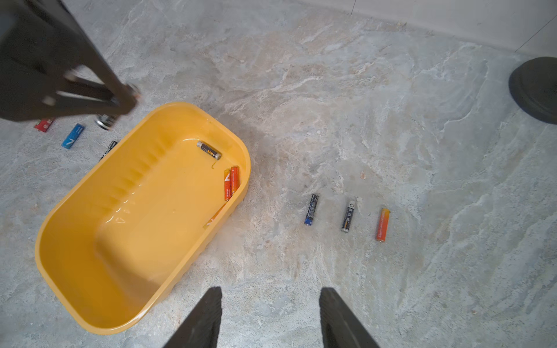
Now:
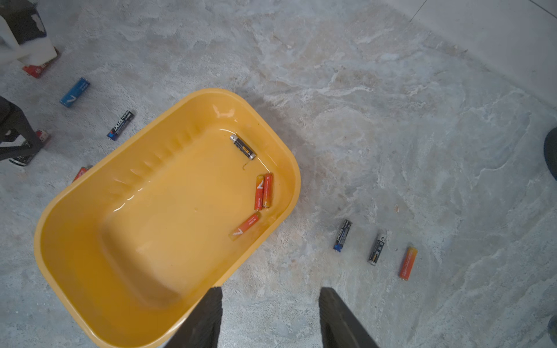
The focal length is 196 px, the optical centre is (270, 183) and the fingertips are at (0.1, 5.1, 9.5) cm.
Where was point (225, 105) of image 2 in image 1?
[186, 116]
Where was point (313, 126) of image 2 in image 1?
[271, 119]
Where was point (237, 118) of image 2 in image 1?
[199, 126]
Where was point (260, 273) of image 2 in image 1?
[238, 258]
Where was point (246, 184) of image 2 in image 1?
[216, 180]
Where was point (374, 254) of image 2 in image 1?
[345, 221]
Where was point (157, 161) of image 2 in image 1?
[137, 175]
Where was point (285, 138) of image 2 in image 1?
[246, 135]
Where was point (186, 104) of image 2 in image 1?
[150, 120]
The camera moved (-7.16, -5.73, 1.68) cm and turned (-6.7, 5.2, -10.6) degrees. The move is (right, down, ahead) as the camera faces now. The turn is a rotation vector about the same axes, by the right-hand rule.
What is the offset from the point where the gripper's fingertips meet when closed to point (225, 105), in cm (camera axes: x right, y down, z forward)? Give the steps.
Match in image 1: (186, 116)
Lens distortion: small
Corrected for the turn = (186, 116) rotated by (6.7, -5.2, 10.6) degrees = (176, 68)
Parallax in x = 176 - 225 = -49 px
Pixels from centre = 176 - 270 = -94 px
Depth = (focal length * move right - pixels from centre * move ahead) / parallax = (196 * (-7.16) - (-94) * 1.68) / (-49) = (-1403.36 - (-157.92)) / (-49) = -1245.44 / (-49) = 25.4 cm
Right of the camera ~ -5.8 cm
Down from the camera ~ -9.4 cm
Offset = (right, down, depth) - fingertips = (-5.8, -9.4, 25.4) - (0.1, 5.1, 9.5) = (-5.9, -14.5, 15.9) cm
Between the fingers? no
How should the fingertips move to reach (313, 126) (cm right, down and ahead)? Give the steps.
Match in image 1: (271, 119)
Lens distortion: small
Corrected for the turn = (271, 119) rotated by (6.7, -5.2, 10.6) degrees = (267, 92)
Parallax in x = 267 - 313 = -46 px
Pixels from centre = 267 - 270 = -3 px
Depth = (focal length * move right - pixels from centre * move ahead) / parallax = (196 * (-7.16) - (-3) * 1.68) / (-46) = (-1403.36 - (-5.04)) / (-46) = -1398.32 / (-46) = 30.4 cm
Right of the camera ~ 6.7 cm
Down from the camera ~ -8.3 cm
Offset = (right, down, depth) - fingertips = (6.7, -8.3, 30.4) - (0.1, 5.1, 9.5) = (6.6, -13.4, 20.9) cm
Between the fingers? no
